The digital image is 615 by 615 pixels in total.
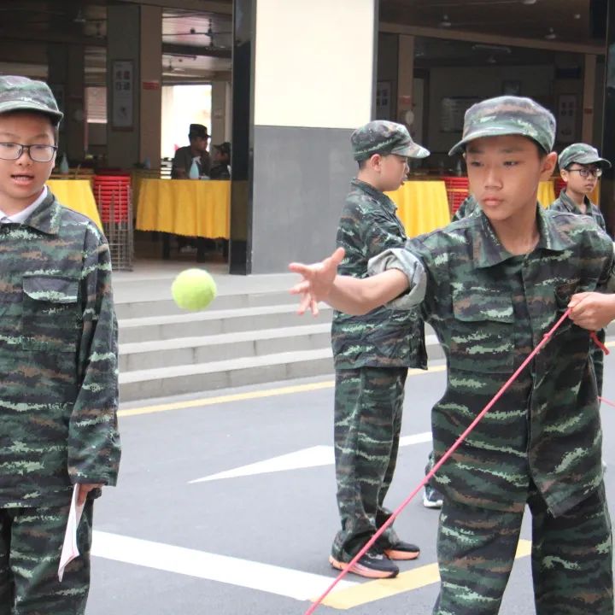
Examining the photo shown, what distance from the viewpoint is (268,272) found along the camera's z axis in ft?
49.7

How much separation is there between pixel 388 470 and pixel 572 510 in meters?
2.43

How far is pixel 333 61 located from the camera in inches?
608

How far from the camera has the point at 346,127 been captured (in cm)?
1564

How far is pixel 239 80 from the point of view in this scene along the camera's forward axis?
48.6ft

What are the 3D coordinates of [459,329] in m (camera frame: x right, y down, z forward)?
(0.44, 0.06, 3.70)

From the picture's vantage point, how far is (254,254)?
14984 mm

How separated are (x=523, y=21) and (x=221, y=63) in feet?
43.9

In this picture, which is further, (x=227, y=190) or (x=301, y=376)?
(x=227, y=190)

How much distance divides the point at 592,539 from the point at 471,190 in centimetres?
107

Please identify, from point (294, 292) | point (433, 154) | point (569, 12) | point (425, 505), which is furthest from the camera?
point (433, 154)

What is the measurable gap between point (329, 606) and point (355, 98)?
10794 mm

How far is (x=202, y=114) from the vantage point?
70750 mm

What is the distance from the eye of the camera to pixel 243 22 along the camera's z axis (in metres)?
14.7

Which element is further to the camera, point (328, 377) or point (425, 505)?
point (328, 377)

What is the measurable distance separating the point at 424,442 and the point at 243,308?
471 centimetres

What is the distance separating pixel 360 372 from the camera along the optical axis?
591 centimetres

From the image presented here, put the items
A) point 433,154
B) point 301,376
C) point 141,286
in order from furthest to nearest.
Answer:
point 433,154, point 141,286, point 301,376

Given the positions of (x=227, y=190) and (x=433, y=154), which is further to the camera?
(x=433, y=154)

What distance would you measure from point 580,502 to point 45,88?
201cm

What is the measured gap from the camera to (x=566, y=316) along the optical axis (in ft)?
12.0

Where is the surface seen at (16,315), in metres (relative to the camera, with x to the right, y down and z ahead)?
(-0.87, 0.02, 3.85)

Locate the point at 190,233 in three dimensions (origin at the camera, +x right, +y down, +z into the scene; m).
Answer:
(-1.51, -0.95, 16.58)
